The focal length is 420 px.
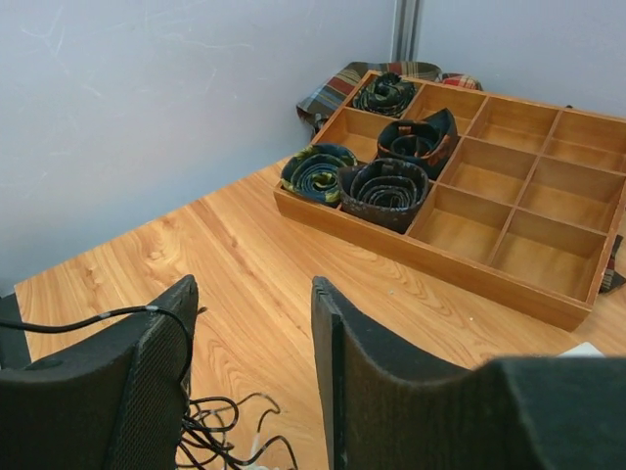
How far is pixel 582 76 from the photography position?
1.817ft

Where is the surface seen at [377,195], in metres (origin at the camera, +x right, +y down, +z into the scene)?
(0.075, -0.047, 0.511)

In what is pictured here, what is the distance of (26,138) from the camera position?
0.454 metres

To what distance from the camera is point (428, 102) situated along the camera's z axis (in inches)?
23.71

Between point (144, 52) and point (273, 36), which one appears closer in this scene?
point (144, 52)

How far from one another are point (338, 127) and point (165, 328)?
53.5 centimetres

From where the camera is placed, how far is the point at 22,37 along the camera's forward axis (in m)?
0.400

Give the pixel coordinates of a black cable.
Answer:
[8, 320]

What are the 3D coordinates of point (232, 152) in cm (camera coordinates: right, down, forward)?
(-12.6, -12.8, 64.2)

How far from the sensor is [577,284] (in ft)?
1.462

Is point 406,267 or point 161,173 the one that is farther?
point 161,173

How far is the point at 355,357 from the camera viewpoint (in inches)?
3.14

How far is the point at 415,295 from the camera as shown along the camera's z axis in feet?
1.521

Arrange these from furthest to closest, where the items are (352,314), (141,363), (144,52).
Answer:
(144,52), (352,314), (141,363)

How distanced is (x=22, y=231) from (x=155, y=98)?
0.243m

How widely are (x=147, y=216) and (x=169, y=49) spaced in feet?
0.790

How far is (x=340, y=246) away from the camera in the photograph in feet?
1.703
